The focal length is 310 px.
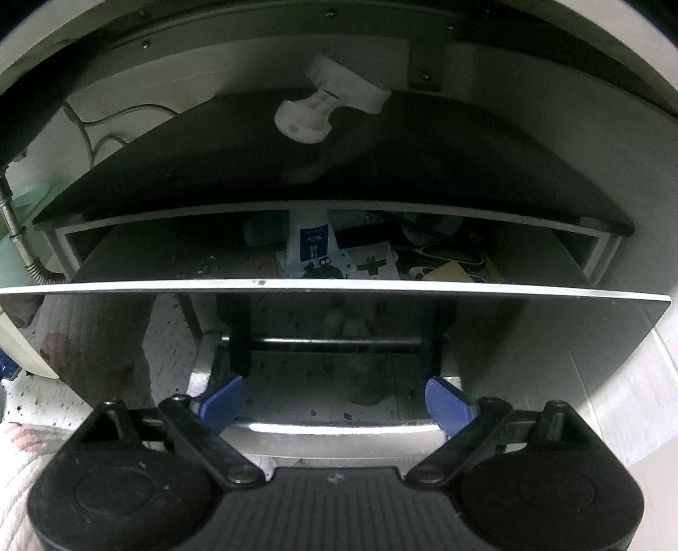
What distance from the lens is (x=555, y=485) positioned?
0.045 meters

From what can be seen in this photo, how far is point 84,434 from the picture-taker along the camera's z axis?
0.060 metres

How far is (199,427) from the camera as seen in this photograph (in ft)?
0.236

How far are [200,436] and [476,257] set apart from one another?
0.344m

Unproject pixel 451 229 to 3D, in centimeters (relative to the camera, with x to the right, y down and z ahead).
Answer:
(13.2, -9.2, 33.6)

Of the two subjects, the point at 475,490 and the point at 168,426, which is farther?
the point at 168,426

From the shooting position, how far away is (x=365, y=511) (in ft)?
0.153

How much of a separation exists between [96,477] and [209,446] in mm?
28

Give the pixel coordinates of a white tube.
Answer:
(311, 242)

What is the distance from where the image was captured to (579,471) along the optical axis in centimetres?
4.6

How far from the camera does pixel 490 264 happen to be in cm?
33.4

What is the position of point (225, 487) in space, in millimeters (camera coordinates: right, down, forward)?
(-22, 36, 53)

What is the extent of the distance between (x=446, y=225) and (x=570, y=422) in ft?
0.970

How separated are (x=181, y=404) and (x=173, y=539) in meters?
0.051

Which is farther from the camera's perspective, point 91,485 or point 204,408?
point 204,408

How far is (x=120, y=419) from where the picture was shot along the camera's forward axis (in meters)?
0.069

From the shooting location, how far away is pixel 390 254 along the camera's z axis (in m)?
0.321

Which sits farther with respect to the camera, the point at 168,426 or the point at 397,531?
the point at 168,426
